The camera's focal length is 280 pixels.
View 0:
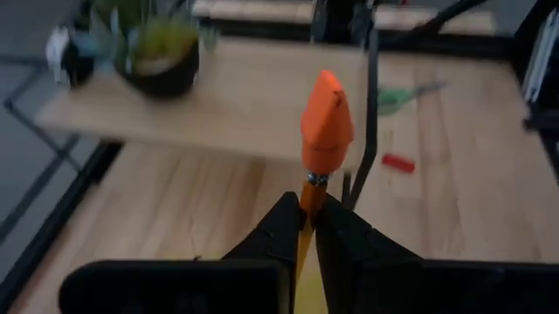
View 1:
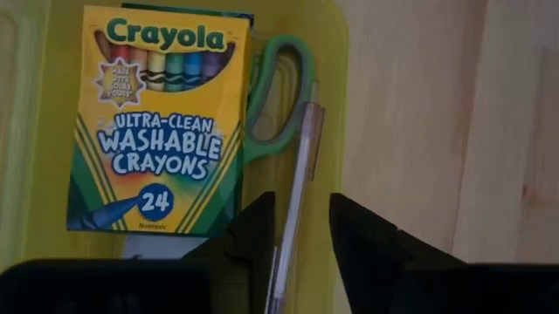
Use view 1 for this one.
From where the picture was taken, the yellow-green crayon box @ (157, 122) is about 12 centimetres away.
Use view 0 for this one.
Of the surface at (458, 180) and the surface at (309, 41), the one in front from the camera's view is the surface at (458, 180).
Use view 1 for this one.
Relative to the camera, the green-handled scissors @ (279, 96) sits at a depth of 17 centimetres.
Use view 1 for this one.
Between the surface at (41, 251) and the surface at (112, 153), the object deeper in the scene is the surface at (41, 251).
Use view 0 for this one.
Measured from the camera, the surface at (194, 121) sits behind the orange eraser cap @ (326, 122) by 26 centimetres.
